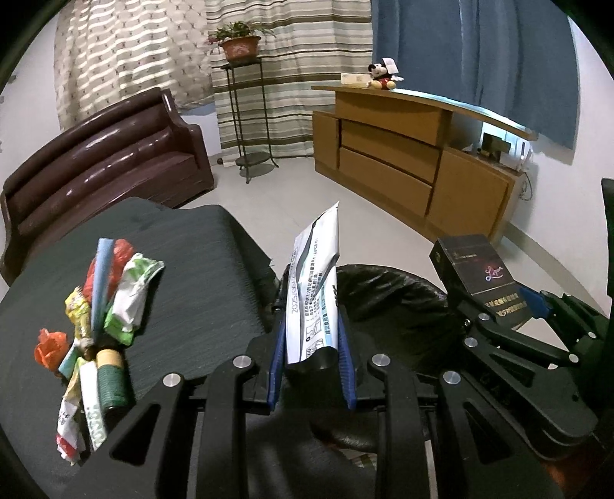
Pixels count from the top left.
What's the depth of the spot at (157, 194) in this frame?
The spot at (157, 194) sits about 130.6 cm away.

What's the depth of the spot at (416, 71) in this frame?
The spot at (416, 71) sits about 100.6 cm away.

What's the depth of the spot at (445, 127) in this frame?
The spot at (445, 127) sits about 69.8 cm away.

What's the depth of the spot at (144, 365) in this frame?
The spot at (144, 365) sits about 12.5 cm away.

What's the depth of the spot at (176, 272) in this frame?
The spot at (176, 272) sits about 19.3 cm away.

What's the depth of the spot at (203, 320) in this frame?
The spot at (203, 320) sits about 15.5 cm away.

